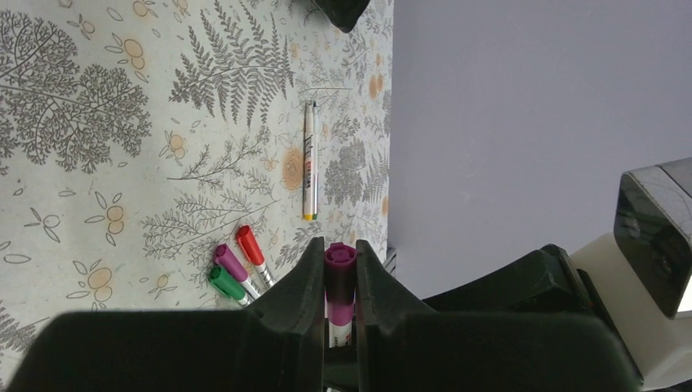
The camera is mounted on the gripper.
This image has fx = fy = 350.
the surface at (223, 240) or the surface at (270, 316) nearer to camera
The surface at (270, 316).
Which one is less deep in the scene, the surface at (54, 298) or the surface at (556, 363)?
The surface at (556, 363).
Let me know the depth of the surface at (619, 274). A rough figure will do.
6 inches.
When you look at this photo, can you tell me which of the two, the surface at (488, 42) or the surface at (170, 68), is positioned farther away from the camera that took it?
The surface at (488, 42).
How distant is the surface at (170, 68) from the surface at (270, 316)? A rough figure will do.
8 inches.
